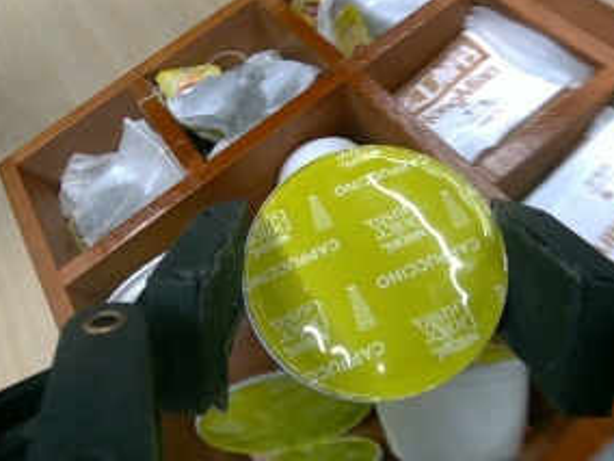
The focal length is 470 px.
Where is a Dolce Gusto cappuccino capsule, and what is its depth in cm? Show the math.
Pixel: (375, 265)
Edges: (245, 272), (504, 272)
Span in pixels = 504 - 245 = 259 px
Real span ≈ 4.7 cm
Depth = focal length * real span / span in pixels = 470 * 4.7 / 259 = 8.5 cm
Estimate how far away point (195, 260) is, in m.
0.073
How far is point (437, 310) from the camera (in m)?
0.083
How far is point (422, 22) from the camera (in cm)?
17.0
